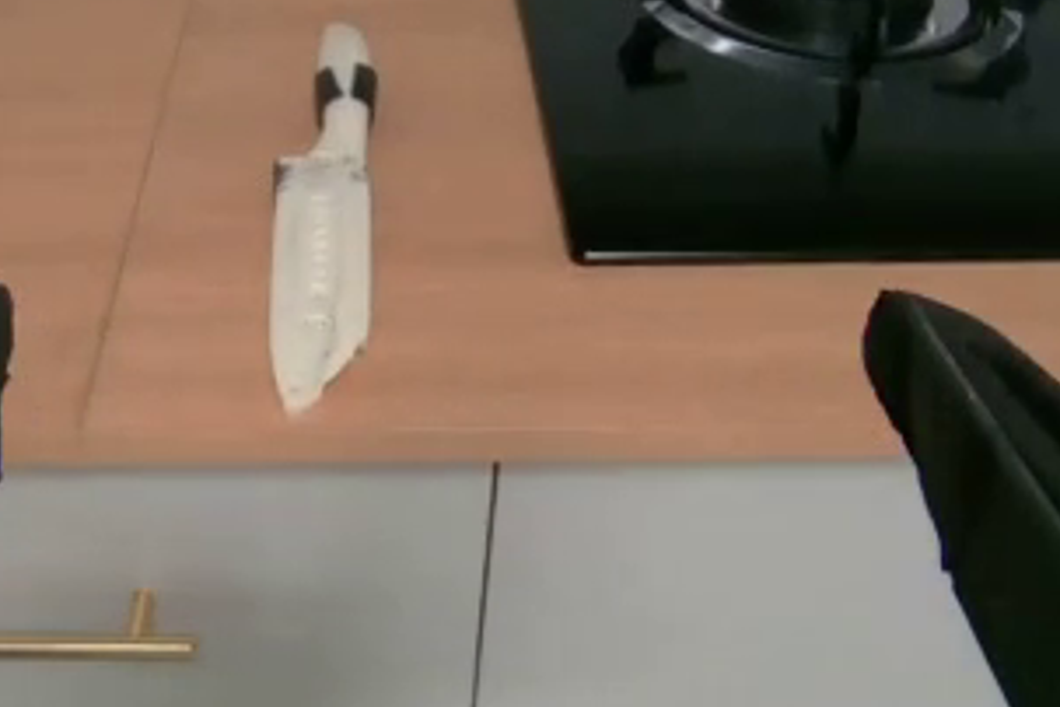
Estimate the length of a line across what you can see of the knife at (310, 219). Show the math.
Actual size ~ 4.0 cm
Endpoints: (273, 219), (367, 221)
Size in pixels = sqrt((367 - 273)**2 + (221 - 219)**2) = 94 px
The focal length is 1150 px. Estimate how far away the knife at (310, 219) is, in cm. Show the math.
Distance from the camera = focal length * actual size / size in pixels = 1150 * 4.0 / 94 = 48.9 cm
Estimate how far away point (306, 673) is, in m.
0.55
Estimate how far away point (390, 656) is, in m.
0.54
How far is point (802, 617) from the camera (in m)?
0.51
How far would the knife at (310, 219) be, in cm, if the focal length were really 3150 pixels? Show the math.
Distance from the camera = focal length * actual size / size in pixels = 3150 * 4.0 / 94 = 134.0 cm
